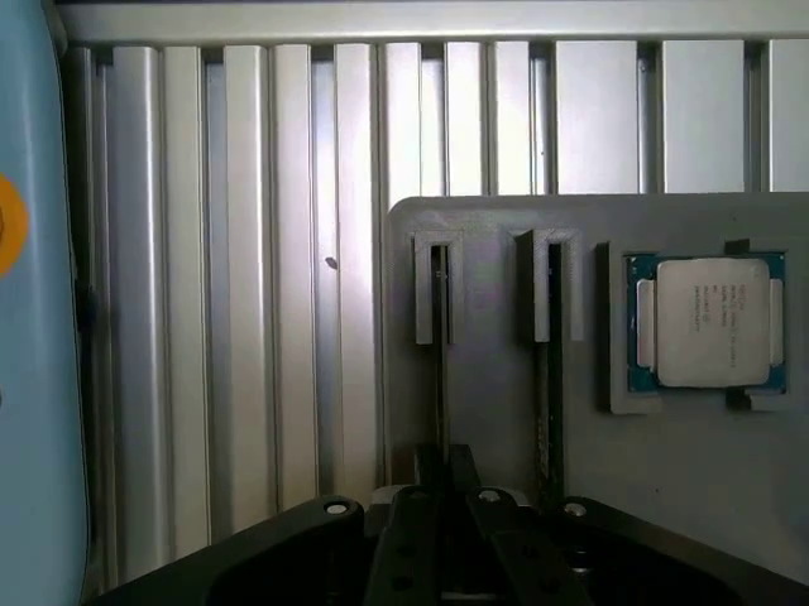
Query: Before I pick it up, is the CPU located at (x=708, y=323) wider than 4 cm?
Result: yes
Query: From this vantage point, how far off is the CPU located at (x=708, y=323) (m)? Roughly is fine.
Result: about 0.16 m
